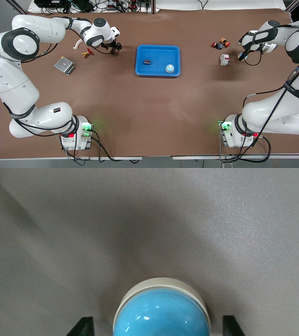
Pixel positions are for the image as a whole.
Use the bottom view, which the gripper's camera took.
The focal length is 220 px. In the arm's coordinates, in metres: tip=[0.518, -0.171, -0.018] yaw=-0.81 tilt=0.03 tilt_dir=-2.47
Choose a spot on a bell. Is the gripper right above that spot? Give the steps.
Bell: at (161, 330)
Going straight down, the gripper lands at: (158, 320)
Gap right in the picture ≈ 0.005 m
Gap up in the picture ≈ 0.020 m (measured parallel to the ground, though from here the point appears below the landing spot)
Picture right, in the arm's axes = (cos(yaw), sin(yaw)) = (cos(-0.81), sin(-0.81)) = (0.689, -0.724)
Picture up, in the arm's axes = (-sin(yaw), cos(yaw)) = (0.724, 0.689)
Move = gap right × picture right + gap up × picture up = 0.005 × (0.689, -0.724) + 0.020 × (0.724, 0.689) = (0.018, 0.010) m
Target = tip + move = (0.518, -0.171) + (0.018, 0.010) = (0.536, -0.161) m
Distance to move = √(0.018² + 0.010²) = 0.021 m
Lined up (within 0.02 m)? 0.021 ≥ 0.02, so no
